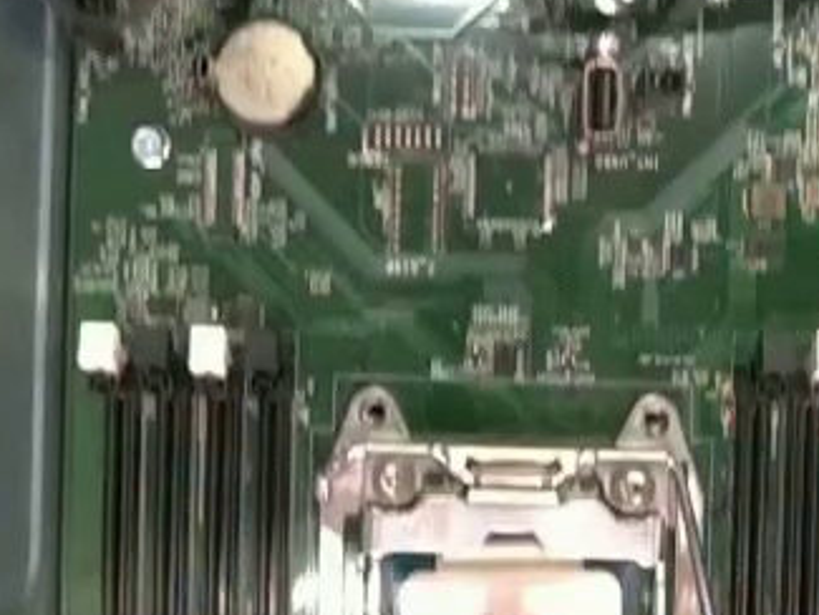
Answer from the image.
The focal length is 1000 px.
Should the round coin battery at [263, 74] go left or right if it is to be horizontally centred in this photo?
Right.

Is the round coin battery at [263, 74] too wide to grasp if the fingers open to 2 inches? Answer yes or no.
No.

